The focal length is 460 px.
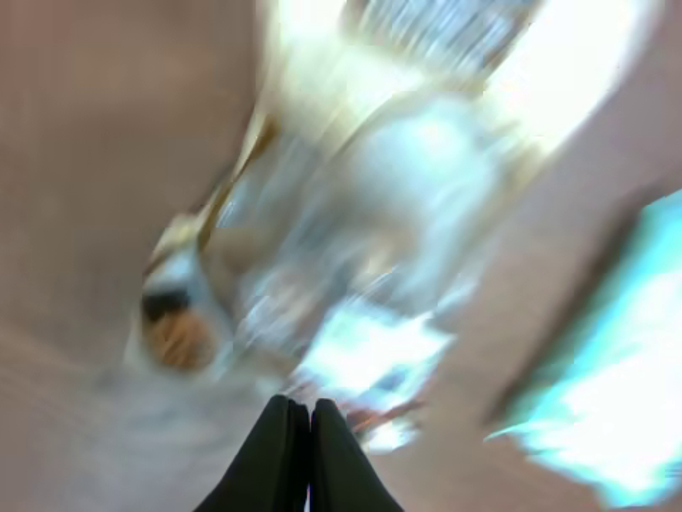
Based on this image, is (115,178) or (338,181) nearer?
(338,181)

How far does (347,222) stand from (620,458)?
0.17m

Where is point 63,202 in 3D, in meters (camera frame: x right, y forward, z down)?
(-0.131, 0.207, -0.025)

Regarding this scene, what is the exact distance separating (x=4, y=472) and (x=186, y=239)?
17.9cm

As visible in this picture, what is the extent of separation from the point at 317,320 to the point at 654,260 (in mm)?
137

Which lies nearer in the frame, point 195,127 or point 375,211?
point 375,211

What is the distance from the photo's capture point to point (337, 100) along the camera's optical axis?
174 millimetres

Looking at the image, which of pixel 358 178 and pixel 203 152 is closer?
pixel 358 178

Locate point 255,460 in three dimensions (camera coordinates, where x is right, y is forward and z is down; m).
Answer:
(-0.012, 0.066, 0.030)

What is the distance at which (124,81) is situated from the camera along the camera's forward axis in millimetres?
199

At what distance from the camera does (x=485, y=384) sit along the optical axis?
0.749 ft

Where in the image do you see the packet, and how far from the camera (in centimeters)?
(388,214), 18.3 centimeters

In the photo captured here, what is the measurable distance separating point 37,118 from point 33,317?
0.317 feet

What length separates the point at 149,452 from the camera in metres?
0.23

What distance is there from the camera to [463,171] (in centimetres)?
19.0

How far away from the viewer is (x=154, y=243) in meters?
0.21

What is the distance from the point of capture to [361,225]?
180mm

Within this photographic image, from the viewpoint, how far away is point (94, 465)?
0.23 m
